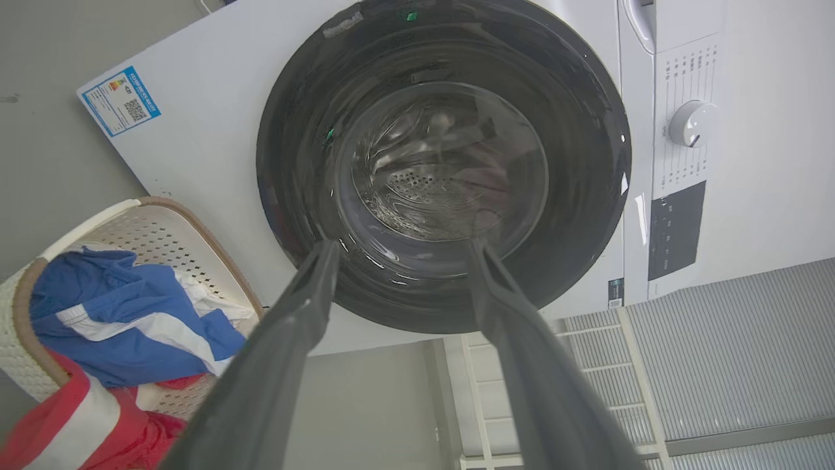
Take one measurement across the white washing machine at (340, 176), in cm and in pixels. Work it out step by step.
True size ≈ 87.5 cm
Edges: (137, 176), (706, 176)
Size in pixels = 706 − 137 = 569 px
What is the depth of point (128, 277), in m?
0.391
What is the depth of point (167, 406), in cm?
44.9
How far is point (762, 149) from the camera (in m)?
0.435
